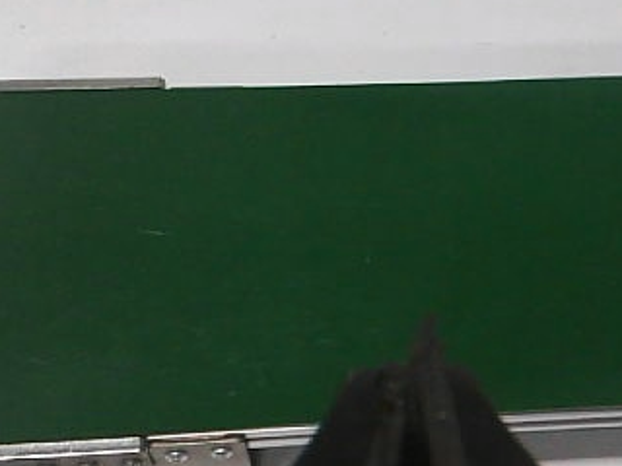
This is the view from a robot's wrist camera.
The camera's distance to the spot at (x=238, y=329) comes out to 358 mm.
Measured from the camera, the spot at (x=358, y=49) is 502 mm away.
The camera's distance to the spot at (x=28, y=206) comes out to 384 mm.
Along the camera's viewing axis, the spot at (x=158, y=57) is 500 mm out.
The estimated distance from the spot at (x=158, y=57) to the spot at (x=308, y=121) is 133 mm.
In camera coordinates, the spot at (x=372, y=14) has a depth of 513 mm.
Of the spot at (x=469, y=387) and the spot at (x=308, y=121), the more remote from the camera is the spot at (x=308, y=121).
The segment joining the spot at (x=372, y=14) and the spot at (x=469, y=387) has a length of 434 mm.
